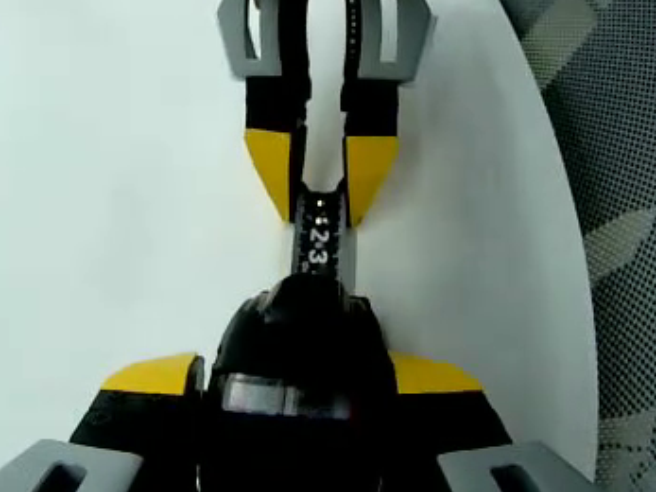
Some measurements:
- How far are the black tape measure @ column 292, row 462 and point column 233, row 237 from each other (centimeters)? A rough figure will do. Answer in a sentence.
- Going straight from the black tape measure @ column 292, row 462 to point column 233, row 237 covers 13 centimeters.
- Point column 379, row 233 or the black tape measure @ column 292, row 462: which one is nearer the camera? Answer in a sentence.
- Of point column 379, row 233 and the black tape measure @ column 292, row 462, the lower depth value goes to the black tape measure @ column 292, row 462.
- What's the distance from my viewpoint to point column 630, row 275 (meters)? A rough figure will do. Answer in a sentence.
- The distance between the lens and point column 630, row 275 is 0.19 meters.
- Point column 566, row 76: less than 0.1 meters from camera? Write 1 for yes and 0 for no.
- 0
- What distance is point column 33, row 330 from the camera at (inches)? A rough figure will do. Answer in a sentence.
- Seen from the camera, point column 33, row 330 lies at a depth of 7 inches.
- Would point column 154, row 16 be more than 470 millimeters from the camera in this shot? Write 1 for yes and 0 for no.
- 0
